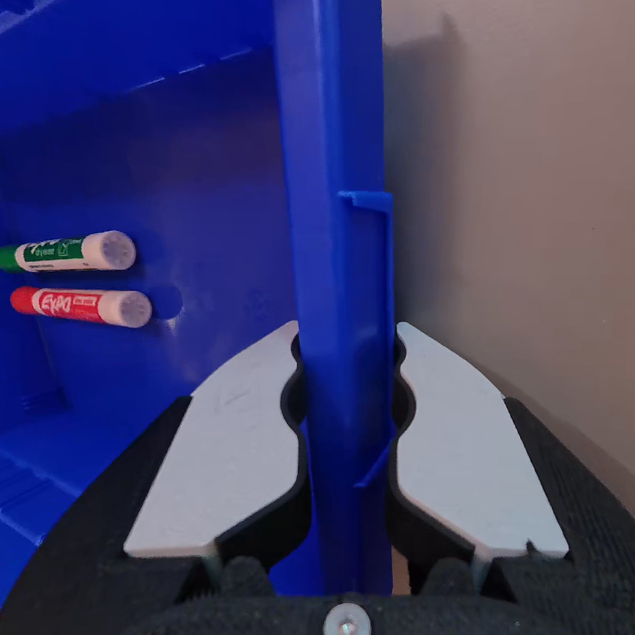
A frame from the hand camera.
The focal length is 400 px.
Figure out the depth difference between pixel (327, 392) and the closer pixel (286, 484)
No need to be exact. Around 4 cm, I think.
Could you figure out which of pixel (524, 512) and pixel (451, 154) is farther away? The more distant is pixel (451, 154).
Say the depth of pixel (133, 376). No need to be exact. 25 cm or so.
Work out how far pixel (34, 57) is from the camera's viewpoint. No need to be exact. I'd estimate 17 cm.
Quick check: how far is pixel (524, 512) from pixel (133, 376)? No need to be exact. Looks like 24 cm.
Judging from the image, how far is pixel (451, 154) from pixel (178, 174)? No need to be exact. About 12 cm, straight-line.
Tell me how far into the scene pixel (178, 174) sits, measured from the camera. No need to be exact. The depth is 19 cm.
